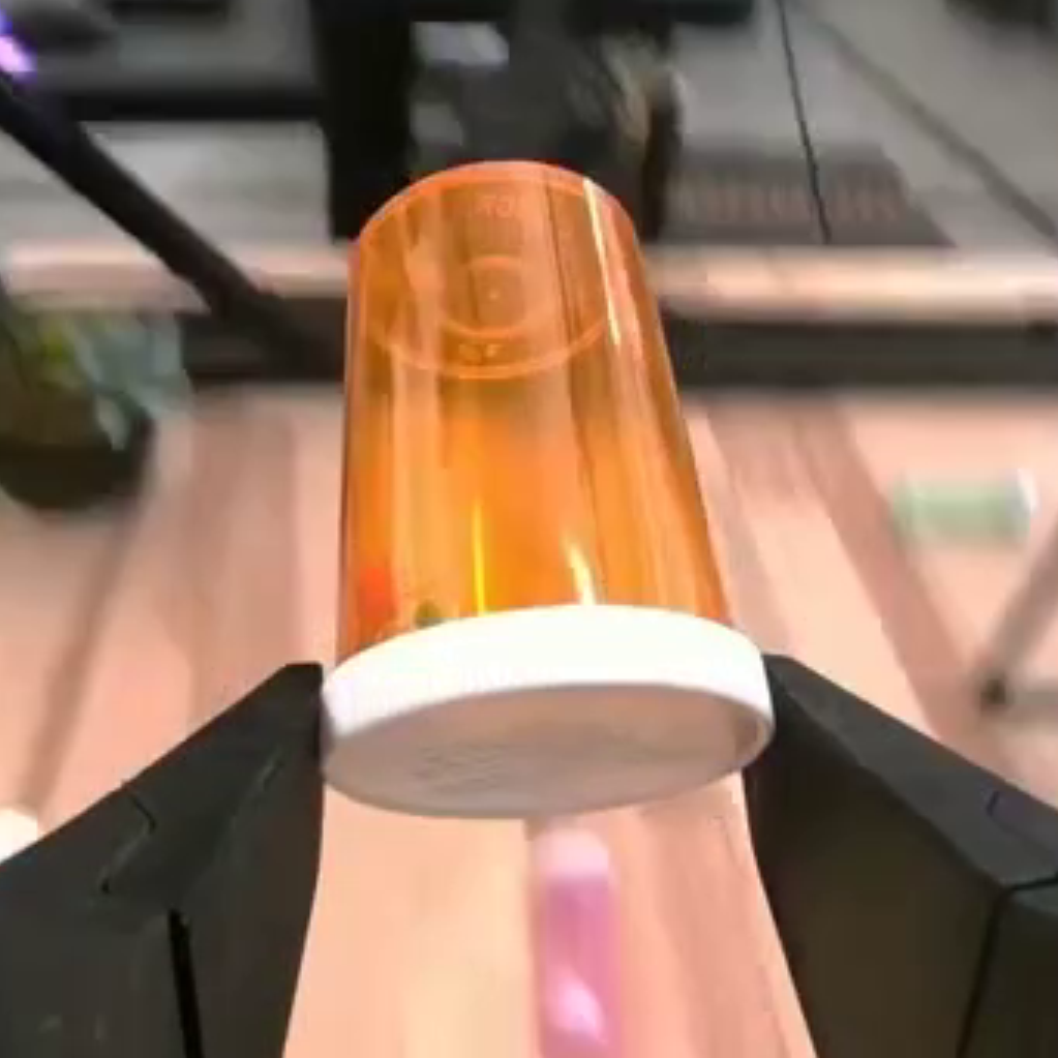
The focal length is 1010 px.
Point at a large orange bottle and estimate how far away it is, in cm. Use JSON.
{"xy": [550, 681], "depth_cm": 8.2}
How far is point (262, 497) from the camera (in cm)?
52.0
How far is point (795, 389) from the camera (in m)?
0.605
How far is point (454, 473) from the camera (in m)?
0.098
